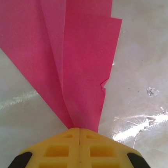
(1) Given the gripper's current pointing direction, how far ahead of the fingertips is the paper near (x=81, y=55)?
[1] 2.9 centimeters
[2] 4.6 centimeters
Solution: [1]
